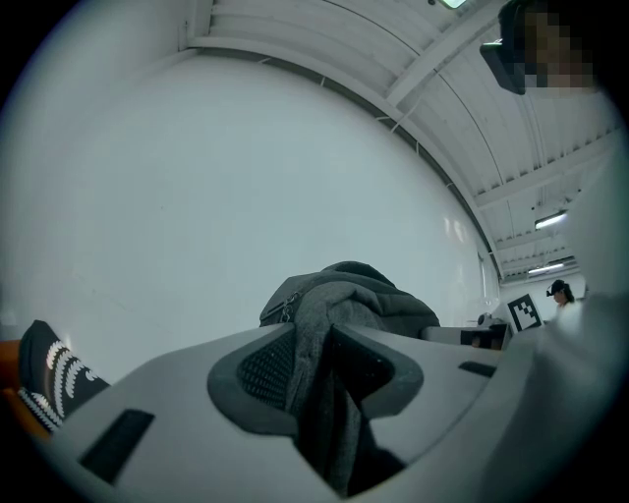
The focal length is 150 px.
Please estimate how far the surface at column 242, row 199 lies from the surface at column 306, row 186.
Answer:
253 mm
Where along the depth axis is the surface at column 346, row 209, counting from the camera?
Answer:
624 mm
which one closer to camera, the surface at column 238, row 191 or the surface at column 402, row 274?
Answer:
The surface at column 238, row 191
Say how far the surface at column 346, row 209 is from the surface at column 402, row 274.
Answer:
435 mm
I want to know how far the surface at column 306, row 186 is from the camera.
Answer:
565 mm
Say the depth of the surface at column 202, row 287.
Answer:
347 mm
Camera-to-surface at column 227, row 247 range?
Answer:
400 mm
